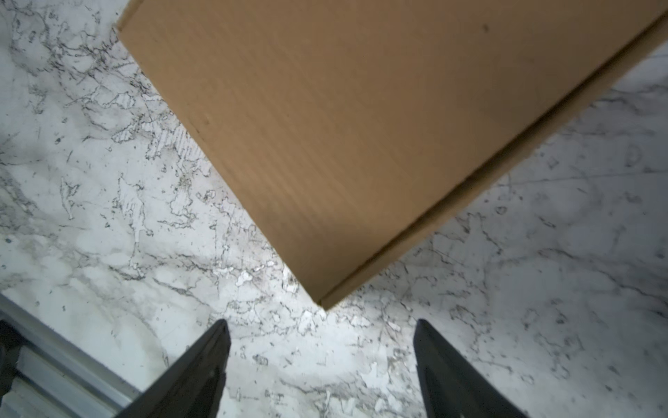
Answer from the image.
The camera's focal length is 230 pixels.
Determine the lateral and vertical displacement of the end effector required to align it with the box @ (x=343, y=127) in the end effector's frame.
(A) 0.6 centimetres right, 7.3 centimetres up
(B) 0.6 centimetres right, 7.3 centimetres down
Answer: (A)
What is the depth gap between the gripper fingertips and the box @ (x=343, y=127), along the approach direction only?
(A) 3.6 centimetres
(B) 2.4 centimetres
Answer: (B)
